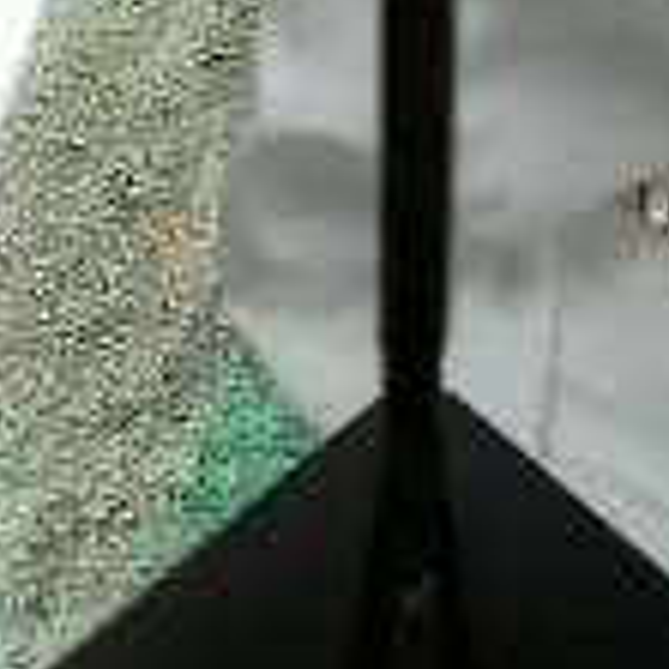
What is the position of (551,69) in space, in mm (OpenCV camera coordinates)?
(61, -74, 399)

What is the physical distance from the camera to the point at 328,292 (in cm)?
42.3

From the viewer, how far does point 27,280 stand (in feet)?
1.533

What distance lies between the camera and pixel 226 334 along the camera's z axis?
46.5 centimetres

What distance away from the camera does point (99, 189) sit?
472 mm

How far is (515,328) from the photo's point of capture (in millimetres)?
453

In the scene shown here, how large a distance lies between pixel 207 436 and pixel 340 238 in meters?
0.087

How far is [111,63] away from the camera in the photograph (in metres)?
0.478

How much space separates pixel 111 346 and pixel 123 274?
2.4 centimetres

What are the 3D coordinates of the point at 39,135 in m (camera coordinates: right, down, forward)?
(-0.097, -0.065, 0.474)

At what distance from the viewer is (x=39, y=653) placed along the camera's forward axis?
1.483 feet

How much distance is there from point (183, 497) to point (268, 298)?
7.3 centimetres

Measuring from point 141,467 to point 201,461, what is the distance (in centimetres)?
1.9

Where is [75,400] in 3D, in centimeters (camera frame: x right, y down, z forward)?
(-8.2, 2.1, 46.3)

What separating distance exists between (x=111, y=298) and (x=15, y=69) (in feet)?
0.273

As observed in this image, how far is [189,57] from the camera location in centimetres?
47.9

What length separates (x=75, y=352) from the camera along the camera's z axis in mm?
465

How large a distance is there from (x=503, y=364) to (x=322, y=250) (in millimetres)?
74
